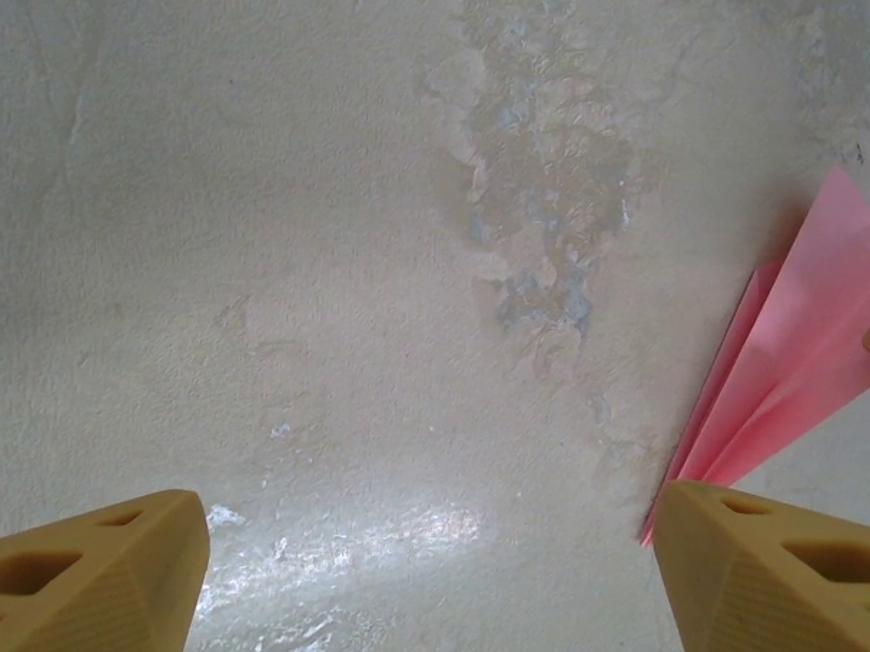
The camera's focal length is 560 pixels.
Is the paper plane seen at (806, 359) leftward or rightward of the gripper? Right, no doubt.
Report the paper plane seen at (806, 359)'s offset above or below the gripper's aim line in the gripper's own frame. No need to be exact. Shift 6 centimeters down.
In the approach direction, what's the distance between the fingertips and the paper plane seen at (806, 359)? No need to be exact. Looks like 15 centimeters.
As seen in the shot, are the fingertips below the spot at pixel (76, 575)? No.
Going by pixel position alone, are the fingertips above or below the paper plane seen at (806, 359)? The fingertips appear below the paper plane seen at (806, 359) in the photo.
